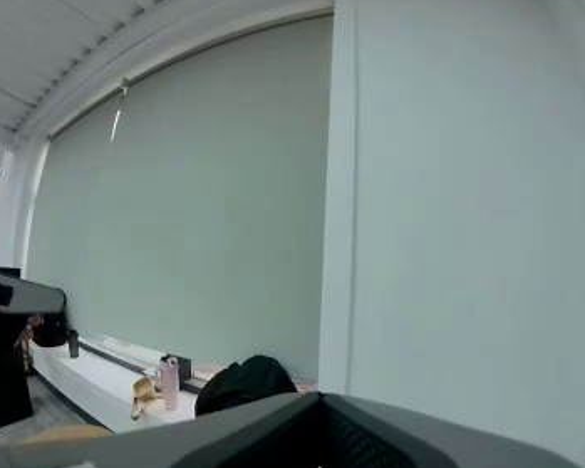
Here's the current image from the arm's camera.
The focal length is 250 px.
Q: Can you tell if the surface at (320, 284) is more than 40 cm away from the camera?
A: Yes
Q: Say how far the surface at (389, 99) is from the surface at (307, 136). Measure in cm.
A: About 41.5 cm, straight-line.
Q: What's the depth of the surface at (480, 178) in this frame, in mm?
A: The depth is 659 mm.
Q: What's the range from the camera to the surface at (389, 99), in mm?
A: About 812 mm from the camera.
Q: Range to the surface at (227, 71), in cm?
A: That's 140.2 cm.
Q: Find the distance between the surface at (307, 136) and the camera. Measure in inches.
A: It's about 44.5 in away.
